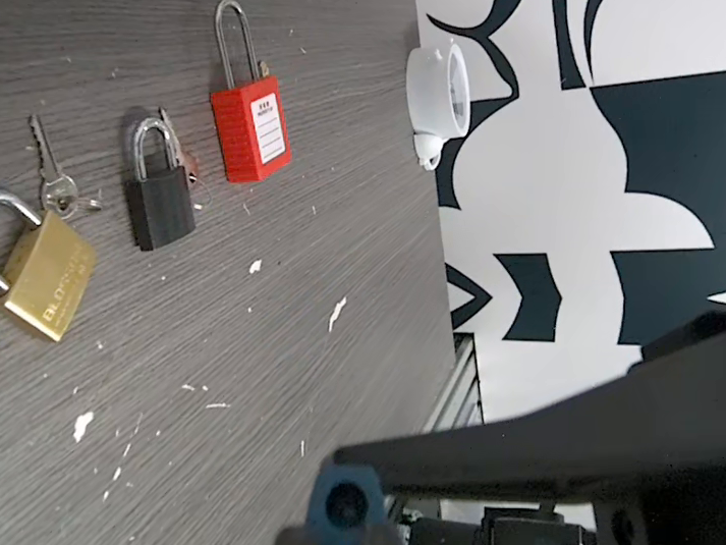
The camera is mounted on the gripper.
Compute the depth of point (x=118, y=4) in camera coordinates.
A. 57.3 centimeters B. 27.4 centimeters
=> B.
between point (x=58, y=285) and point (x=619, y=218) which is further from camera
A. point (x=58, y=285) B. point (x=619, y=218)
=> B.
i need the depth for point (x=222, y=33)
A. 57.6 centimeters B. 34.7 centimeters
=> B.
camera to point (x=15, y=251) distance pls
A. 22.8 centimeters B. 94.5 centimeters C. 192.3 centimeters D. 46.4 centimeters
=> A.
Please identify which of point (x=716, y=161) and point (x=48, y=111) is nearest the camera.
A. point (x=716, y=161) B. point (x=48, y=111)
=> B.
How far is it from point (x=619, y=218) over to point (x=15, y=251)?
A. 35.7 centimeters B. 63.8 centimeters
=> B.
